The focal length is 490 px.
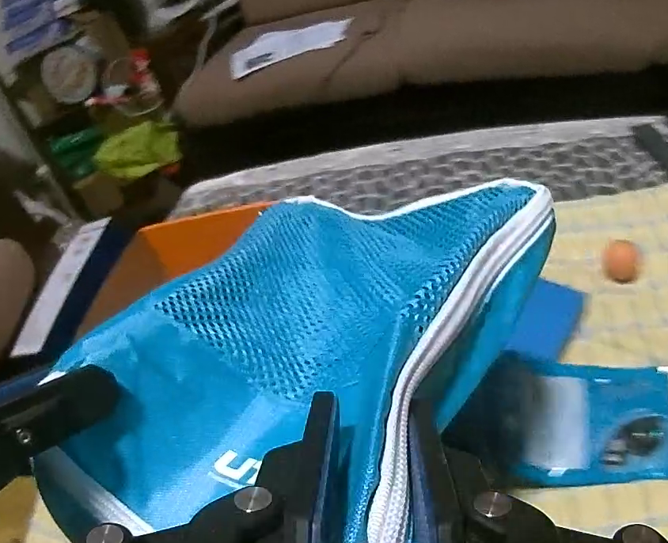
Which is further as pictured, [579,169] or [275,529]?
[579,169]

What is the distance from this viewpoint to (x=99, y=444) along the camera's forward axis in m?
0.14

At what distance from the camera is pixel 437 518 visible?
0.08 m

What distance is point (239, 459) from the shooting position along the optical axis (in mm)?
140

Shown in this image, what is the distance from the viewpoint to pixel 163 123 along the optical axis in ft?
4.49

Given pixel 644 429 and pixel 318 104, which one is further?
pixel 318 104

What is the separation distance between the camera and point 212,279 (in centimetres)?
17.6

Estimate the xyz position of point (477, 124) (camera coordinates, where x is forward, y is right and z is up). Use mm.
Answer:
(1124, 350, 364)

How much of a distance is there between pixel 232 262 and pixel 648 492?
335 millimetres

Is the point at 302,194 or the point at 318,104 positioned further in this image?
the point at 318,104

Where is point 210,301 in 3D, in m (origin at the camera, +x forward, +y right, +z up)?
(0.171, -0.045, -0.011)

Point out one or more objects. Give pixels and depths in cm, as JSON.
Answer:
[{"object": "blue packet", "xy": [602, 421], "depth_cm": 31.7}, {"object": "small orange ball", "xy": [623, 261], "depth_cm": 40.6}]

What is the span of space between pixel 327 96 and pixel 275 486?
1132 millimetres

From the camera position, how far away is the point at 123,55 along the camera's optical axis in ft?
4.97

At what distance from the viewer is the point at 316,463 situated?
9.2cm

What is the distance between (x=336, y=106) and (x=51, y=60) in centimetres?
115.2

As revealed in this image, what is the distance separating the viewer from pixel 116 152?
4.546ft

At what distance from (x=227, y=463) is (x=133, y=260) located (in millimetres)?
461
